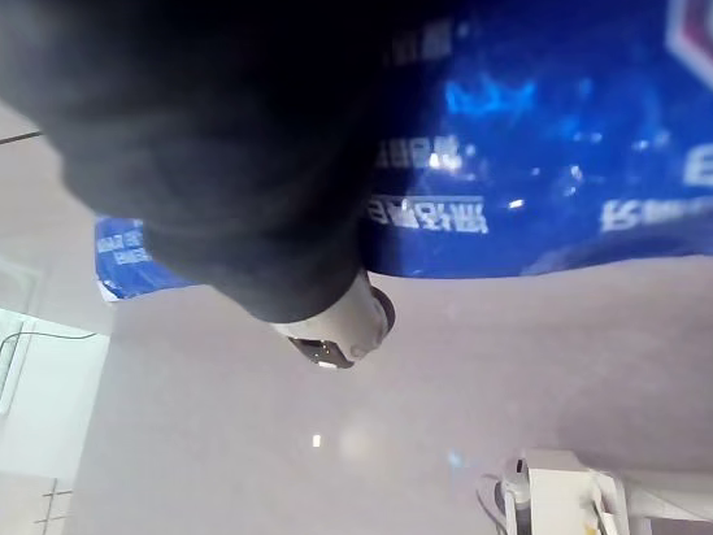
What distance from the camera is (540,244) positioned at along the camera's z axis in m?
0.068

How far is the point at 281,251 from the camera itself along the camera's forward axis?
2.90 inches

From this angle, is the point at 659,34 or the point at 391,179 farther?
the point at 391,179

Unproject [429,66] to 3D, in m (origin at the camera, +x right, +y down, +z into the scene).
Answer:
(0.011, -0.030, 0.060)

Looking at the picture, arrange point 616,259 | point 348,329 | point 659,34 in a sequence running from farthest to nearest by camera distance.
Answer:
point 348,329, point 616,259, point 659,34

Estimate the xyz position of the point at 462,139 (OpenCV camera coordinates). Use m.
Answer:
(0.017, -0.021, 0.065)

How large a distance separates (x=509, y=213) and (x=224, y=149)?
4.7 centimetres

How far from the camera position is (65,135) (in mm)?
64

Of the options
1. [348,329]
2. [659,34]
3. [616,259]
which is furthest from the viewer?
[348,329]

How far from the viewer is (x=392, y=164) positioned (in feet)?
0.236

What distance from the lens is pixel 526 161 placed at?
0.202ft

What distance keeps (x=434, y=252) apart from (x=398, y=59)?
0.035 metres

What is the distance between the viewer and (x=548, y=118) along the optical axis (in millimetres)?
57

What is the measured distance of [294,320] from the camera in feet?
0.305

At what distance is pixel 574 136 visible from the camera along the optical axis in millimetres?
57

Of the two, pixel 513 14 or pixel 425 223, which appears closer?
pixel 513 14

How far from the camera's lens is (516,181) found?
64mm

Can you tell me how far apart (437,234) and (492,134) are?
0.021 m

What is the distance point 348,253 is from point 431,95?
3.4 cm

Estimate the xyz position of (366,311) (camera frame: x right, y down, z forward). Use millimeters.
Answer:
(3, 11, 100)

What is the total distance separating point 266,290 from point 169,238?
0.070ft

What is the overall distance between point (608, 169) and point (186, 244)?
69mm
